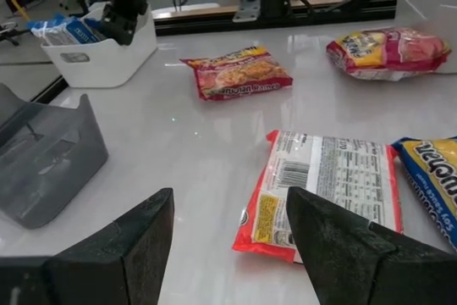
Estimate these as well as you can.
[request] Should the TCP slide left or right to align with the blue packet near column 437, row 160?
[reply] Right
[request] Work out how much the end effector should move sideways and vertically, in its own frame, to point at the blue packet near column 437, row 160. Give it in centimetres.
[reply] Right 17.5 cm, down 2.2 cm
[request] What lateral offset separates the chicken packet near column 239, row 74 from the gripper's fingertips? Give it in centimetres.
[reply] Right 3.4 cm
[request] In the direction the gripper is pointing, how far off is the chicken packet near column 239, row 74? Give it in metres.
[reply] 0.294 m
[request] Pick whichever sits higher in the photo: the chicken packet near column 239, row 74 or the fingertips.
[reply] The chicken packet near column 239, row 74
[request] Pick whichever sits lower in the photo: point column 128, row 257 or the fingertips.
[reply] Point column 128, row 257
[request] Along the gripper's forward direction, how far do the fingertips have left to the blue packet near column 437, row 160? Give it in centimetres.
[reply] 10.6 cm
